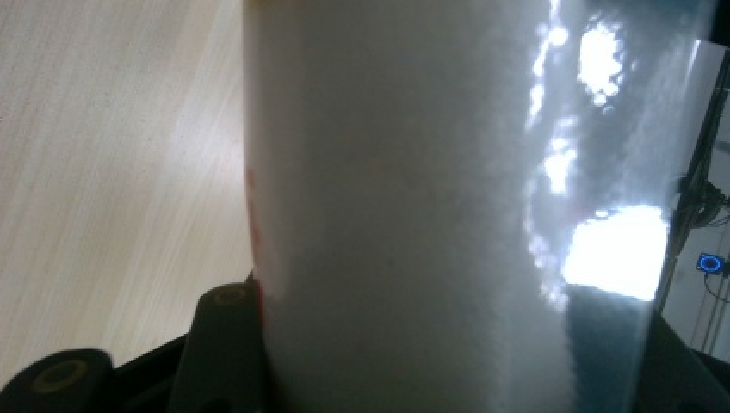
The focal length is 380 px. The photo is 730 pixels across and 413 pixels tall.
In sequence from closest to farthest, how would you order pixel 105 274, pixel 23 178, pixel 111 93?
pixel 23 178 → pixel 111 93 → pixel 105 274

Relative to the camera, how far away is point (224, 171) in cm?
33.2

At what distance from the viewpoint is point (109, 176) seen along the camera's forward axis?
0.193 m

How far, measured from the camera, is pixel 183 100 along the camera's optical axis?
0.235 meters

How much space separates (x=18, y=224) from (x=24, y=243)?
11mm

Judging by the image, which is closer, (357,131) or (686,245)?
(357,131)

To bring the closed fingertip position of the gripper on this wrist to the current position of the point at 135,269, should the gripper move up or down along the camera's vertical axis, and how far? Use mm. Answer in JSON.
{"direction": "down", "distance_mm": 35}

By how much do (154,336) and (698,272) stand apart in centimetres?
148.0

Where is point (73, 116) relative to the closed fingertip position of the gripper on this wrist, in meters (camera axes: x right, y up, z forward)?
(-0.134, 0.045, 0.047)

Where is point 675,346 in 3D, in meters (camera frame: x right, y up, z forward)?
(0.055, -0.025, 0.066)

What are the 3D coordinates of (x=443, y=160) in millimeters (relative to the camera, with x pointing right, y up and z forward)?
(11, 6, 52)

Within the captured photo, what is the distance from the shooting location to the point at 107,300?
8.91 inches

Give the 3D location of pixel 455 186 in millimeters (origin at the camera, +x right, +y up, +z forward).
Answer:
(13, 3, 53)

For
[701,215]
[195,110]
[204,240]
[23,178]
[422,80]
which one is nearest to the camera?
[422,80]

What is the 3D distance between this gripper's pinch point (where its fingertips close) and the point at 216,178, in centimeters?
24.8

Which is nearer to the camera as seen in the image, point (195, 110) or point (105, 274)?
point (105, 274)

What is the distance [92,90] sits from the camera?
16.5cm

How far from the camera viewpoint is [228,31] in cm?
25.8

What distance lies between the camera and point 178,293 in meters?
0.322

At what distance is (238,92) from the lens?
12.01 inches

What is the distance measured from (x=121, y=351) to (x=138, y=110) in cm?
17.5

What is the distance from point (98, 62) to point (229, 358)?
164 millimetres

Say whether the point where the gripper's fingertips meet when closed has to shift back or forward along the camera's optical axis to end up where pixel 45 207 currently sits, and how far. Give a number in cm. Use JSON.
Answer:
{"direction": "forward", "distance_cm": 4.9}

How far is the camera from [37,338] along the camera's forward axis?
18.2 cm

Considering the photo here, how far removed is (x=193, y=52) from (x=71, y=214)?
0.117 m
